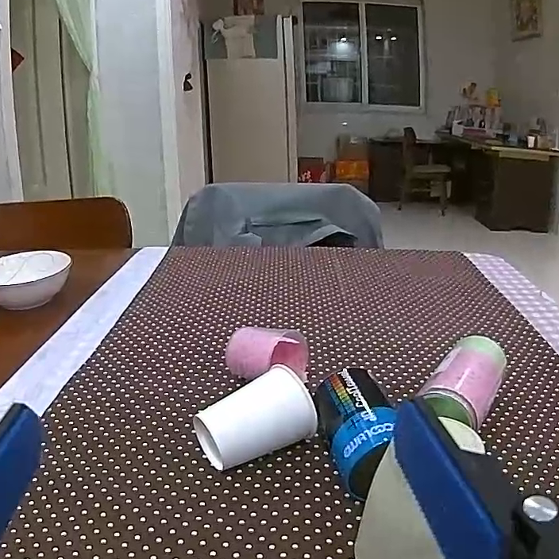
The distance from the camera to the white paper cup at x=270, y=415 comes out to 38 cm.
The distance from the camera to the pink cup at x=252, y=351 comes out to 49 cm.
The distance from the camera to the white bowl comes out to 71 cm.
The white paper cup at x=270, y=415 is approximately 6 cm in width.
